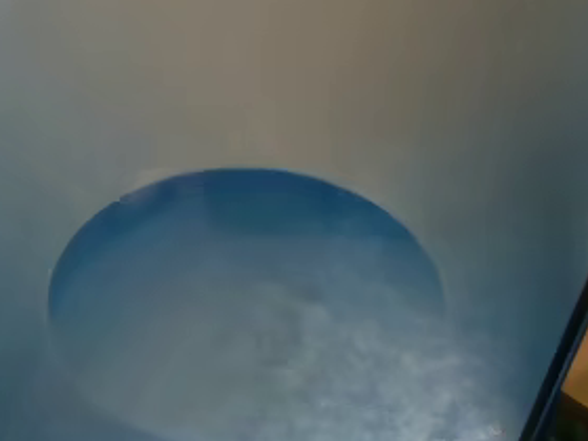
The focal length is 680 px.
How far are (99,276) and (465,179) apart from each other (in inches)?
1.48

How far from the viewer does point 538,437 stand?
0.305ft

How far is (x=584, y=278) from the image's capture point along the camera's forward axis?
2.87 inches

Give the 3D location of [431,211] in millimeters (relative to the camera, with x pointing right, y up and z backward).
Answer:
(13, 1, -67)

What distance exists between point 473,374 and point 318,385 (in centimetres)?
1.8

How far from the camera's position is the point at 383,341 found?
0.251 feet

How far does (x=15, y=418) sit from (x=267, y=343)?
1.29 inches

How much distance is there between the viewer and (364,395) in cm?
8.1

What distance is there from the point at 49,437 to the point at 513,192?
6.1 centimetres

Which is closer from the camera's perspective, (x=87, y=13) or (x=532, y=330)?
(x=87, y=13)

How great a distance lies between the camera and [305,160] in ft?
0.21

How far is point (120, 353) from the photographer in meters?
0.08

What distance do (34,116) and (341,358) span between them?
0.04 meters

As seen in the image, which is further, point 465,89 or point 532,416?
point 532,416

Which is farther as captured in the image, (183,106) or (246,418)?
(246,418)

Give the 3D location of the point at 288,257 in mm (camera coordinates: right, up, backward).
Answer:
(-1, -4, -69)

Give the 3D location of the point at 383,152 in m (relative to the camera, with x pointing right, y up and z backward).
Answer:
(0.008, 0.006, -0.063)

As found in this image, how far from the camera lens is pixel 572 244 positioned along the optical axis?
7.0 cm

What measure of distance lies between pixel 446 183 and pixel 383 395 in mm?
29

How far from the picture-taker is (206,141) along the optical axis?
61 millimetres

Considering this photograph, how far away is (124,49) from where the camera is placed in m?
0.06
